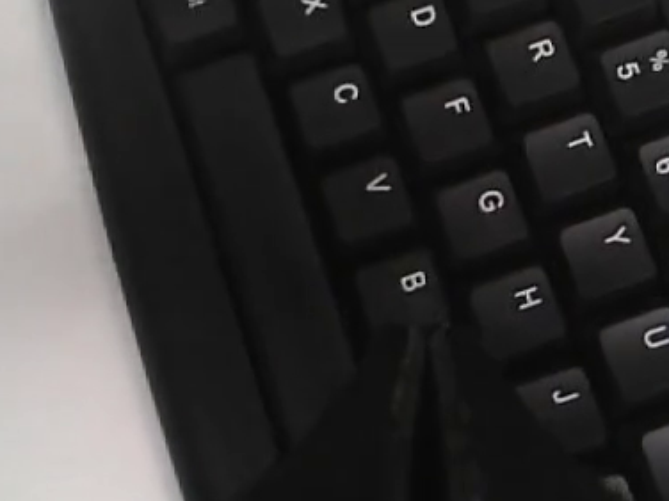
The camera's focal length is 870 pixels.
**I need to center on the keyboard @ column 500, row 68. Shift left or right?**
The keyboard @ column 500, row 68? right.

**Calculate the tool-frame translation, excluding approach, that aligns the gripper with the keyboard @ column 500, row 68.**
Move the gripper 0.015 meters to the right and 0.038 meters up.

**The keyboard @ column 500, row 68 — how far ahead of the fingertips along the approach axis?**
0.062 meters or so.

